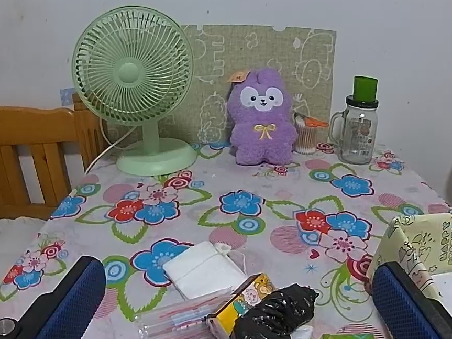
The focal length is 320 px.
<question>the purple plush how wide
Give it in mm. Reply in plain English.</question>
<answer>From the image, the width of the purple plush is estimated at 122 mm.</answer>
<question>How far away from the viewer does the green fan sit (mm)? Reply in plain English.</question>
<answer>Relative to the camera, the green fan sits at a depth of 488 mm.</answer>
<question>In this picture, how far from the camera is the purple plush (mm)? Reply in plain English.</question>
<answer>Along the camera's viewing axis, the purple plush is 651 mm out.</answer>
